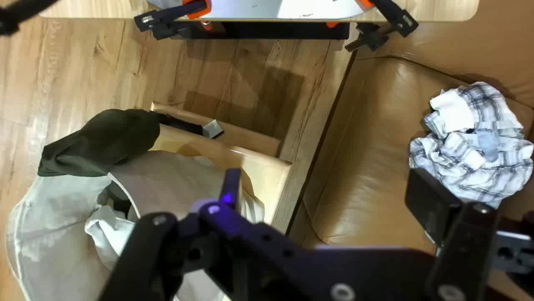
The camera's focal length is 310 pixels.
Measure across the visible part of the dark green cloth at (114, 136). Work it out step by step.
Real size ≈ 24.8 cm
Endpoints: (47, 176), (155, 113)
Size in pixels = √((155 - 47)² + (176 - 113)²) = 125 px
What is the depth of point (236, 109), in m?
1.290
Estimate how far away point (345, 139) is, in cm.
97.7
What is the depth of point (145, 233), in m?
0.100
